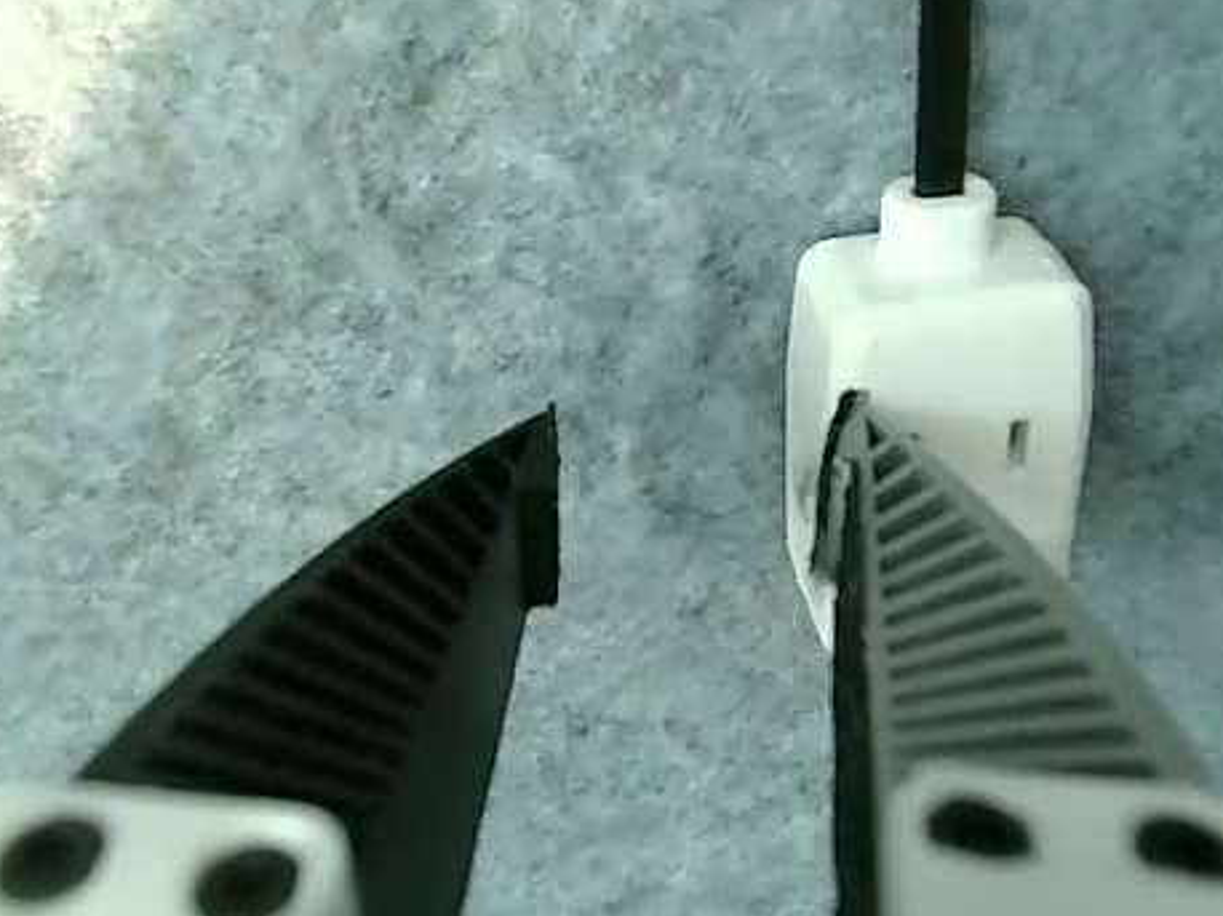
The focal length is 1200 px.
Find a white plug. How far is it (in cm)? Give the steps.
Pixel: (951, 311)
Edge pixels: (786, 412), (1090, 412)
Apparent size = 1090 − 786 = 304 px
Actual size ≈ 3.3 cm
Distance = focal length × actual size ÷ apparent size = 1200 × 3.3 ÷ 304 = 13.0 cm
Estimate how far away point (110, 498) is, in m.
0.153
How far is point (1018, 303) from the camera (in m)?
0.121
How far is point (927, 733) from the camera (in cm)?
8.4
